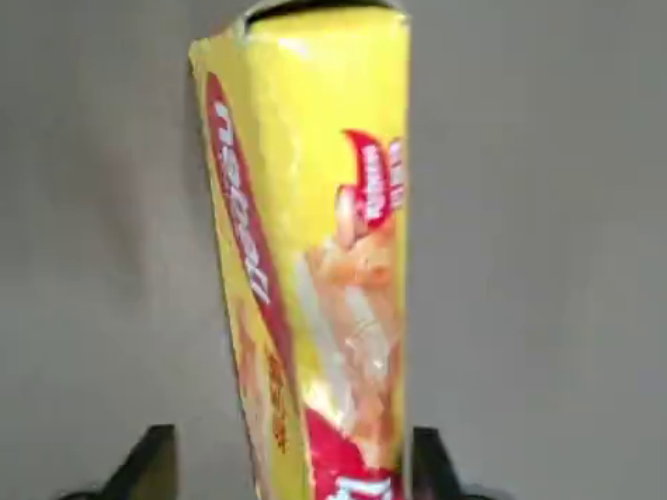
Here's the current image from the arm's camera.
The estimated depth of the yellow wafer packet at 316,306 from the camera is 11.2 cm.
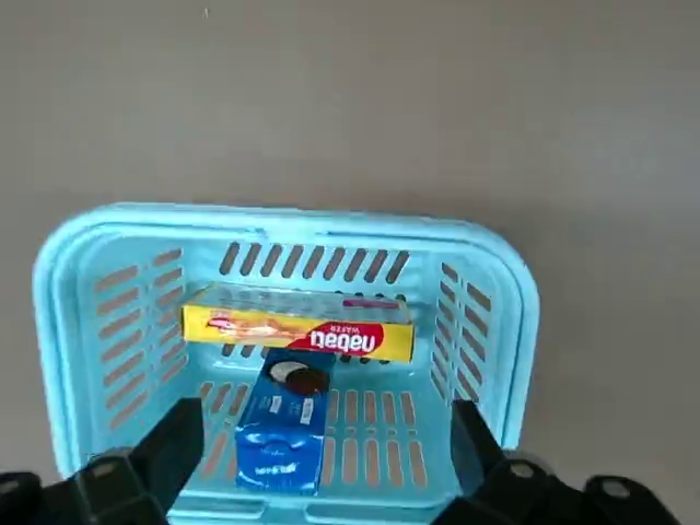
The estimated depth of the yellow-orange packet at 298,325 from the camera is 35.6 cm.
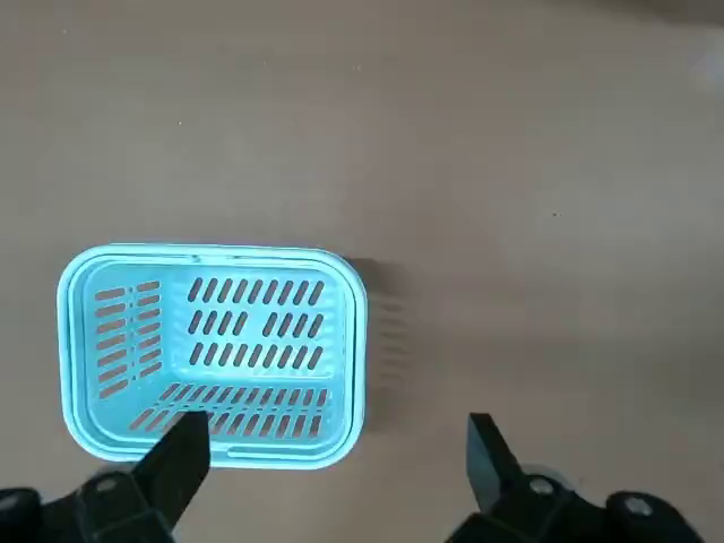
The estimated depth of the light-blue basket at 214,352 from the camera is 64.0 cm.
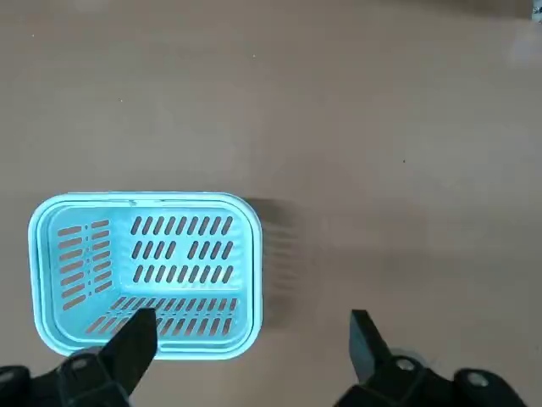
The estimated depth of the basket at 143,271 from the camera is 63.5 cm.
